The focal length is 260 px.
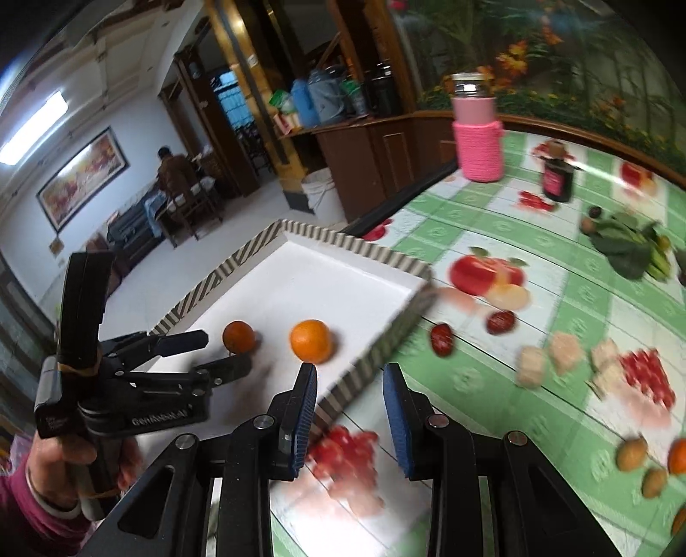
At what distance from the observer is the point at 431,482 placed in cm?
12.2

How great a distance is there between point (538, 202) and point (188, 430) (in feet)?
1.705

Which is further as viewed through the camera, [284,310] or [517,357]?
[284,310]

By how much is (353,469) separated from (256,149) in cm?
452.1

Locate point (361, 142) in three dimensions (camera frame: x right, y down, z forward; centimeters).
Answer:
(10.0, -75.1, 131.3)

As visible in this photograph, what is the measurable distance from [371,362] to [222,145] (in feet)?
12.272

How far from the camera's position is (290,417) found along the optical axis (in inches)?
3.02

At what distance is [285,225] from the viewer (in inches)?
13.42

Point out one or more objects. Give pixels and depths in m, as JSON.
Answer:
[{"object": "tablecloth", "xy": [472, 223], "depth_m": 0.305}]

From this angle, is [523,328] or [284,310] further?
[284,310]

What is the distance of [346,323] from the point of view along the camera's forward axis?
235 millimetres

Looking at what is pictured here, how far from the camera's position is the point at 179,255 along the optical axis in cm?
270.7

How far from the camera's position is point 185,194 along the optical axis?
8.471 ft

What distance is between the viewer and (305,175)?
2004 millimetres

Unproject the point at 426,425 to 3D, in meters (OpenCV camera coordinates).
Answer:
(0.027, 0.046, 0.071)

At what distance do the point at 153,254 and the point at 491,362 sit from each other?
14.236 ft

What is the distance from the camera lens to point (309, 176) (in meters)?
1.954
